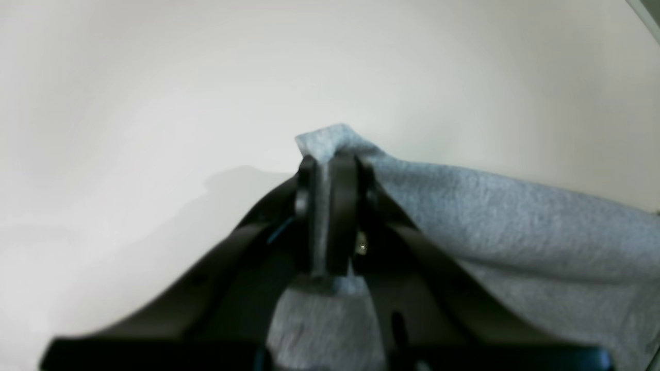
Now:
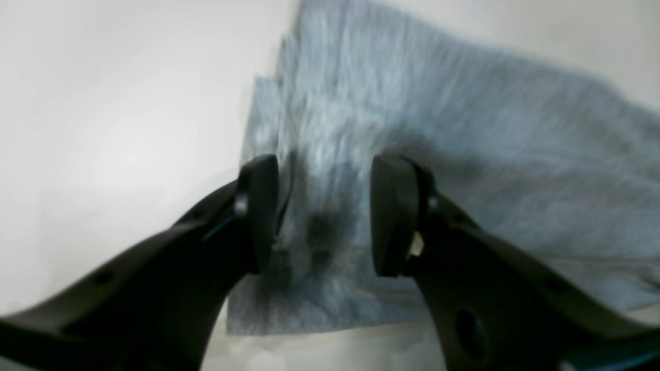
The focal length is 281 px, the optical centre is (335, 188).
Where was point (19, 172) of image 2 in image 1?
out of view
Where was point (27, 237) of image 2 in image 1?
out of view
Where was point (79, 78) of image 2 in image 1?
out of view
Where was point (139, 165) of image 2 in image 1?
out of view
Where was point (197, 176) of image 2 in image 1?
out of view
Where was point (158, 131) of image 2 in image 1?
out of view
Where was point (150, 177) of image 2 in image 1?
out of view
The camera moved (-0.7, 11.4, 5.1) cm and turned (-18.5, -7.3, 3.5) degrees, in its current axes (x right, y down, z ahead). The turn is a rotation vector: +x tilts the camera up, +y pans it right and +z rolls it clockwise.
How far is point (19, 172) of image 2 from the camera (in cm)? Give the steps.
Same point in image 1: out of view, so can't triangulate
Depth by eye ≈ 12.8 cm
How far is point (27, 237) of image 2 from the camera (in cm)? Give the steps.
Same point in image 1: out of view, so can't triangulate
Depth by eye ≈ 13.3 cm
